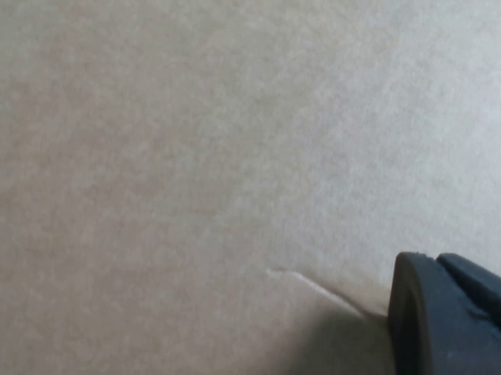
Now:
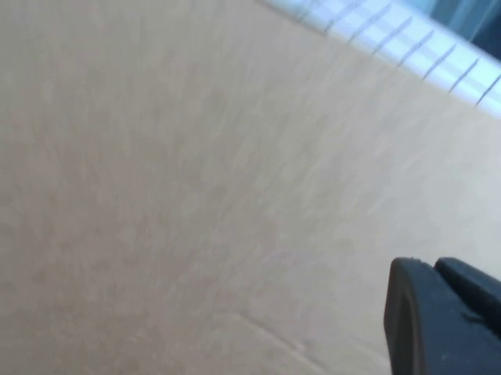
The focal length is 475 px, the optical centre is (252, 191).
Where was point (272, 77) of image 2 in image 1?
out of view
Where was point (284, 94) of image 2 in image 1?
out of view
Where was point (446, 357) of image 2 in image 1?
on the gripper
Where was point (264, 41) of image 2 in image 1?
out of view
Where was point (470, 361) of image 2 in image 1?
on the gripper
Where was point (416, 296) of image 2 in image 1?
on the gripper
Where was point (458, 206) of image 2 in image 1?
out of view
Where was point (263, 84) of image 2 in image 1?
out of view
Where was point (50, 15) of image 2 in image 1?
out of view
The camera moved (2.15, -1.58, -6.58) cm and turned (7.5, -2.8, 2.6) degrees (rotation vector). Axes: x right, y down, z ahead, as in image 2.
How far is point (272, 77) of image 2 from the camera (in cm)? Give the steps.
In image 1: out of view, so can't triangulate
Estimated depth ≈ 37.3 cm
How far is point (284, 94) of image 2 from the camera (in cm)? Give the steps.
In image 1: out of view, so can't triangulate
Estimated depth ≈ 37.4 cm
